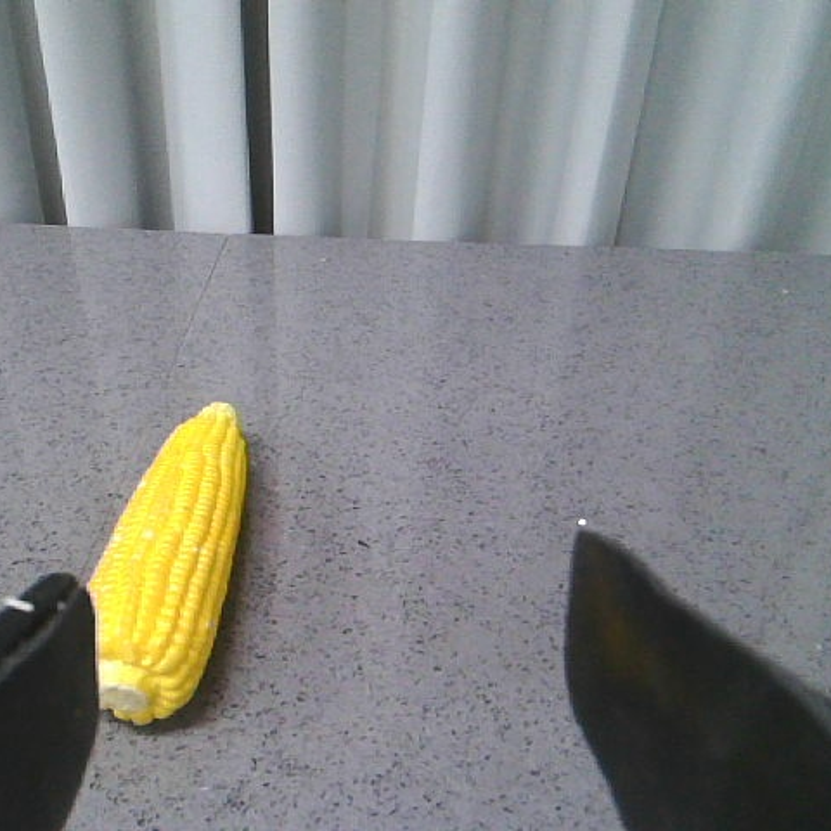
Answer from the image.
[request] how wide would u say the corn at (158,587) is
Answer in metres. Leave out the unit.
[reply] 0.048
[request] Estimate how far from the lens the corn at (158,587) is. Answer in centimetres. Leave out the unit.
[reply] 30.8
